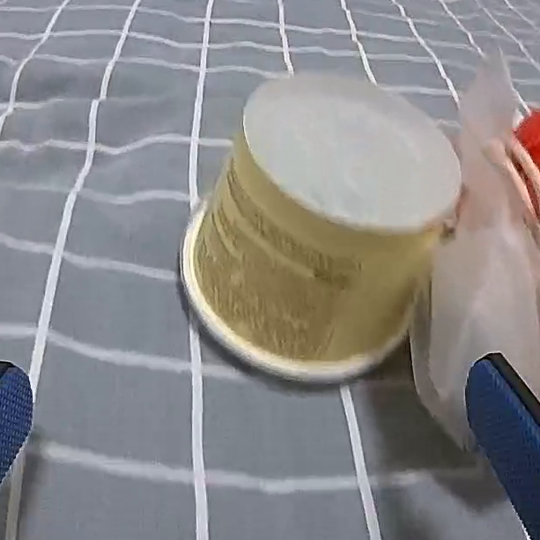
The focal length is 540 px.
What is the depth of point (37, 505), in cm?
11.9
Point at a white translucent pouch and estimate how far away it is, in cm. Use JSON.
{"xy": [503, 292], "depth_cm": 11.5}
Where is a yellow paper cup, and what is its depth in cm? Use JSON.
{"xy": [306, 255], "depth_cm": 13.8}
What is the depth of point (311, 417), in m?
0.159
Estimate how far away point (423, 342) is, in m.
0.137
